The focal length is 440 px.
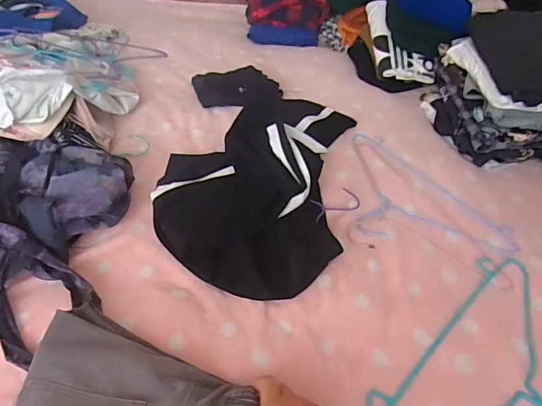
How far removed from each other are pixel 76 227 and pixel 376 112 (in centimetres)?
72.8

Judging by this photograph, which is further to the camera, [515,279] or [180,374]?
[515,279]

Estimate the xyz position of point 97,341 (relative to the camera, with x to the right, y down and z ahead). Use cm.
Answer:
(-21.7, 17.3, 53.6)

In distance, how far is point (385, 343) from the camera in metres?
0.623

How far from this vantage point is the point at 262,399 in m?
0.493

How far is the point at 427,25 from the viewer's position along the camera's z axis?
3.661 feet

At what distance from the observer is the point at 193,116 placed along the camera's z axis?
0.987m

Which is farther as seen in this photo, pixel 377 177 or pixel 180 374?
pixel 377 177

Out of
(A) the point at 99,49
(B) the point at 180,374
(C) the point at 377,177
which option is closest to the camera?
(B) the point at 180,374

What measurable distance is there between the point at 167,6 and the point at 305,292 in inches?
52.91

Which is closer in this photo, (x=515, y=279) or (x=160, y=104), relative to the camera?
(x=515, y=279)

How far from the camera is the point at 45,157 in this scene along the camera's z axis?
74.9cm

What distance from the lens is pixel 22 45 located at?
0.933 metres

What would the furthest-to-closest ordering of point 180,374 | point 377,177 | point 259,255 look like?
point 377,177
point 259,255
point 180,374

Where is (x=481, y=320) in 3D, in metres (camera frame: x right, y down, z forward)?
(0.324, 0.181, 0.697)

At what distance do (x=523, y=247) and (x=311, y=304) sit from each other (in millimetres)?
409

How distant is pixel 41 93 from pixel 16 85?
1.60 inches

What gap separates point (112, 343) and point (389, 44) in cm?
96.3

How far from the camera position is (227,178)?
2.537 ft

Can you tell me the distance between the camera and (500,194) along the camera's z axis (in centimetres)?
91.2

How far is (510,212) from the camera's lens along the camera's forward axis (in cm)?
87.3

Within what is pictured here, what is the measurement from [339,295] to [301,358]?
12.1 centimetres

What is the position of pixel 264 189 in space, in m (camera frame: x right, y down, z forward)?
(-0.012, -0.023, 0.759)
